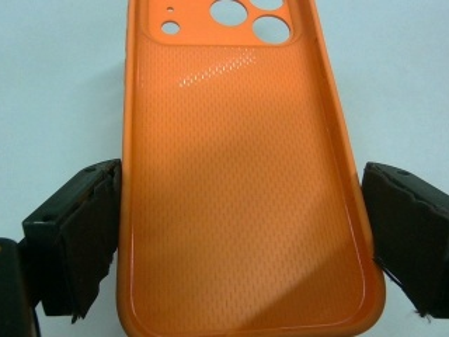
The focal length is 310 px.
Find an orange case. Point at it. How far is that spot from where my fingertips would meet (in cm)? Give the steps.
Where the fingertips would meet: pixel (240, 174), depth ≈ 11.2 cm
Orange case: pixel (244, 253), depth ≈ 8.9 cm
Forward = object depth - fingertip depth = 8.9 - 11.2 = -2.3 cm
Right of the fingertips ≈ -0.1 cm
Down from the fingertips ≈ 2.3 cm
Total distance = √(forward² + right² + down²) = √((-2.3)² + (-0.1)² + 2.3²) = 3.3 cm
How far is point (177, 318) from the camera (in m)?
0.08
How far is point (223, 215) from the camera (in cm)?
9.3
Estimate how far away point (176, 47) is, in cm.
11.4
